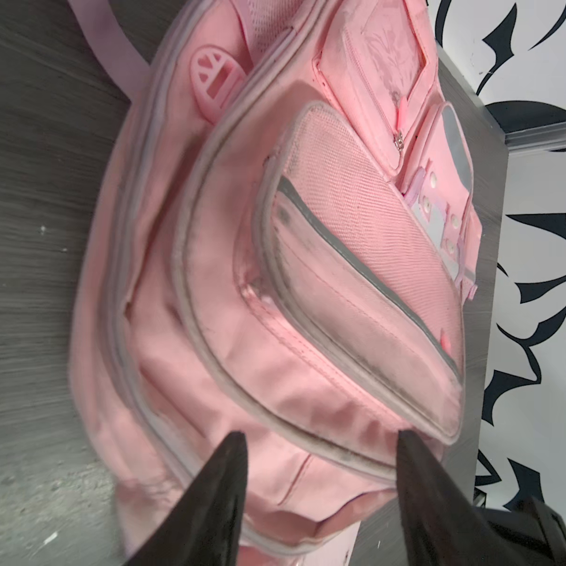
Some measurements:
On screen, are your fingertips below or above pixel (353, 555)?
above
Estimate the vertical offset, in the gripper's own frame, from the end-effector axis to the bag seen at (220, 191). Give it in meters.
up 0.052
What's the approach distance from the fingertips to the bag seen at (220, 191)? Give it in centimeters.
9.2
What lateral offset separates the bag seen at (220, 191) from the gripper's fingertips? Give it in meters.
left 0.044
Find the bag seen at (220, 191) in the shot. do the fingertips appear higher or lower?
lower
